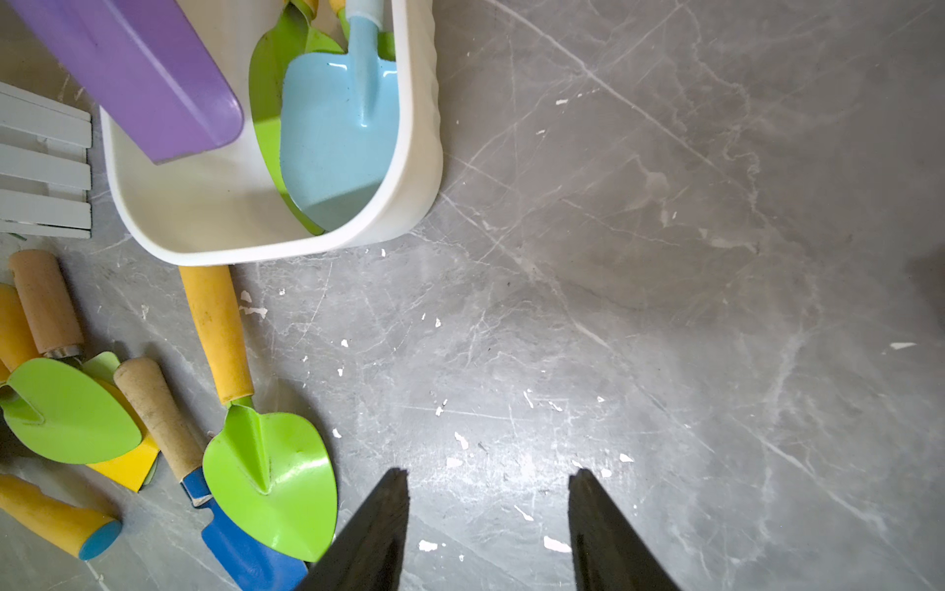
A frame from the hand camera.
Keeping the light blue shovel @ (339, 91) still, would the gripper need to go left to be in line with it? Yes or no?
yes

camera frame: the location of the light blue shovel @ (339, 91) relative to the white glossy rectangular storage box @ (202, 208), as left/right, up/down, forward/back distances? Report lengths in centimeters. Roughly is fine.
right by 8 cm, then up by 6 cm, then back by 1 cm

